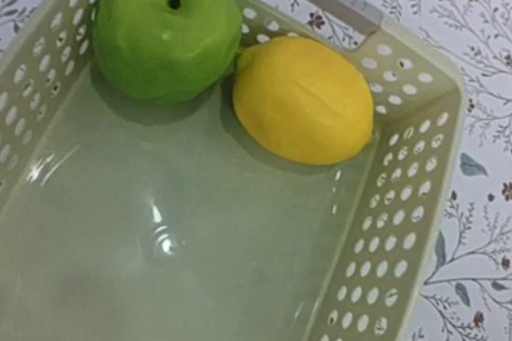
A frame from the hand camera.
is the yellow lemon thinner than 20 centimeters across
Yes

How far is the yellow lemon from me, looking through this camera?
22.0 centimeters

What depth does the camera see the green apple at?
19.3 centimeters

